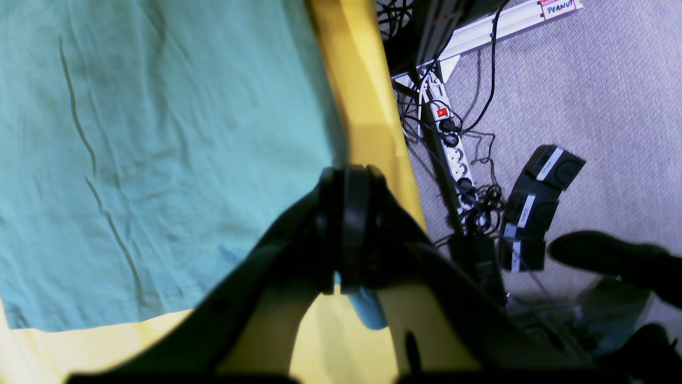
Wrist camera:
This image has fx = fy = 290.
- the spot at pixel (593, 135) camera depth: 32.9 in
- farther object (the spot at pixel (94, 336) | the spot at pixel (225, 101)): the spot at pixel (94, 336)
- nearest to cam (the spot at pixel (158, 268)|the spot at pixel (140, 74)): the spot at pixel (140, 74)
- Euclidean the spot at pixel (593, 135)–the spot at pixel (140, 74): 42.4 in
- depth reading for the spot at pixel (51, 300): 10.4 in
- measured distance the spot at pixel (51, 300) to the spot at pixel (39, 351): 2.9 in
